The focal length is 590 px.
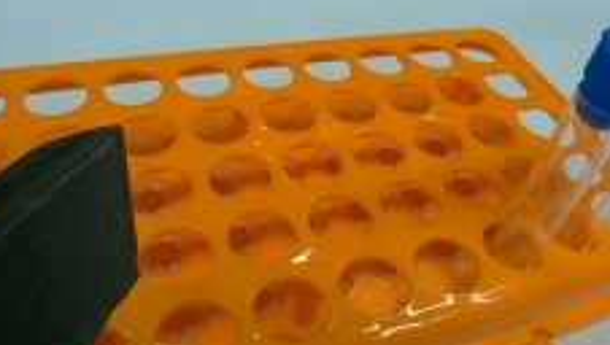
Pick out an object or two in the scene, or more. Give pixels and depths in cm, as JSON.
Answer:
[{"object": "orange tube rack", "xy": [238, 138], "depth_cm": 19.0}]

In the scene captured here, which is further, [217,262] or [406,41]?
[406,41]

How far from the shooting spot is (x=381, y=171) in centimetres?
18.1

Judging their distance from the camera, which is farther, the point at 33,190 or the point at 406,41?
the point at 406,41

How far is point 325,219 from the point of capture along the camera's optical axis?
17.1 centimetres

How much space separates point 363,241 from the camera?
0.535 ft

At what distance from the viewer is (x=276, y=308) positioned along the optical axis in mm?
153

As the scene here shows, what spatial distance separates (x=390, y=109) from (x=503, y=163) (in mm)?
42

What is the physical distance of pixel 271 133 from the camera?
186 mm

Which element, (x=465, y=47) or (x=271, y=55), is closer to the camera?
(x=271, y=55)

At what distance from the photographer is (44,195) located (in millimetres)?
68

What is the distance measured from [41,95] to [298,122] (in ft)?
0.28

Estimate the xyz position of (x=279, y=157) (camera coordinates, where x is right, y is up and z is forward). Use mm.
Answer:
(-7, 5, 180)

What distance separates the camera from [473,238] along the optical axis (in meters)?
0.17

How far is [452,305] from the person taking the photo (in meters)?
0.15

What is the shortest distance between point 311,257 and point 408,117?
2.69 inches

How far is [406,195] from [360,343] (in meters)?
0.05

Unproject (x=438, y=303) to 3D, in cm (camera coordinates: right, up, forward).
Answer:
(3.5, -3.4, 15.2)
